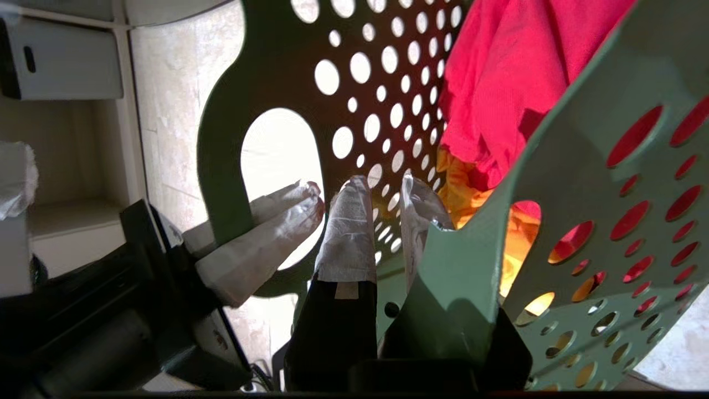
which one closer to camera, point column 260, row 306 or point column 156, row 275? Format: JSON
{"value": "point column 156, row 275"}

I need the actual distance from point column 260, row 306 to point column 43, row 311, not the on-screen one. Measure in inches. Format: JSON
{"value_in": 40.9}

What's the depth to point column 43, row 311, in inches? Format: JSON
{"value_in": 6.9}

